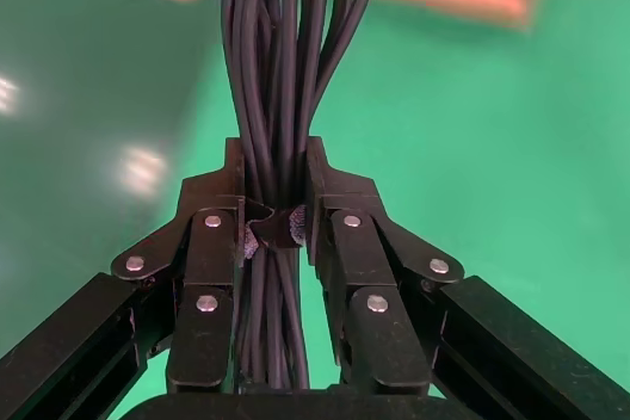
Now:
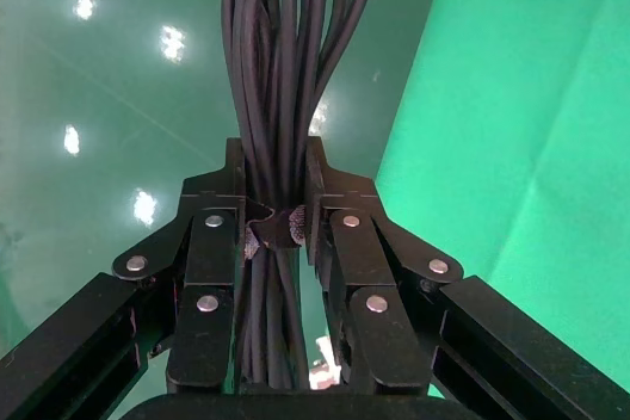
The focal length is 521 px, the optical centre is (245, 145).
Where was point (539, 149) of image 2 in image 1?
hidden
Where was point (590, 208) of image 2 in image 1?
hidden
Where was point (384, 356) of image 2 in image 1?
on the gripper
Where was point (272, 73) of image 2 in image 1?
moved
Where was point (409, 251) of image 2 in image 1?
on the gripper
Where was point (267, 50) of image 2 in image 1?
moved
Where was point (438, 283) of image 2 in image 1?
on the gripper
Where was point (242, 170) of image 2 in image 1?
on the gripper
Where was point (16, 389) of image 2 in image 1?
on the gripper
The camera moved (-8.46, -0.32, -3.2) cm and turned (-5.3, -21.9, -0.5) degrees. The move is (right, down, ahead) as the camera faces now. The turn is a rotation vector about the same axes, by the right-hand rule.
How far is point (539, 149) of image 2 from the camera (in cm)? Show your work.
Same point in image 1: hidden, so can't triangulate
Depth ~ 34.2 cm
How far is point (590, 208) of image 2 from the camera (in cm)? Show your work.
Same point in image 1: hidden, so can't triangulate
Depth ~ 32.7 cm
